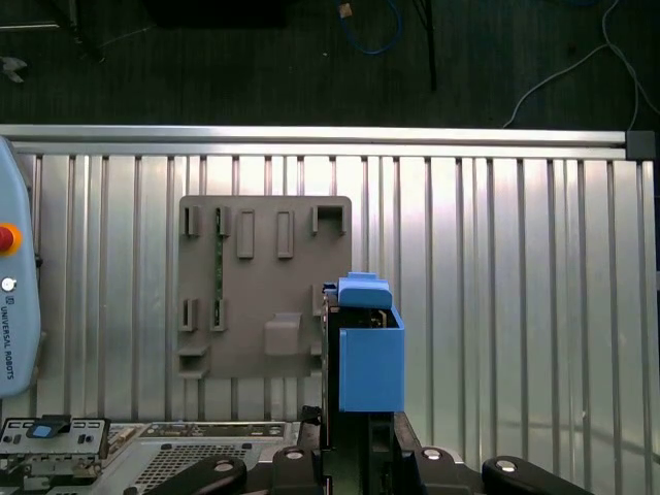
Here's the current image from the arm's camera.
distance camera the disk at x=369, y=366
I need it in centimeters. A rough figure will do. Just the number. 12
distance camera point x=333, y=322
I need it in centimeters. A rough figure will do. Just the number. 13
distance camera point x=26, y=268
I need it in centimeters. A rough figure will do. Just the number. 44
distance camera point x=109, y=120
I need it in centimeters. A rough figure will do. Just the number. 130
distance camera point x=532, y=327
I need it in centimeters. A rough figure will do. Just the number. 51
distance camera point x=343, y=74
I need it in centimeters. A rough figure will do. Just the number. 134
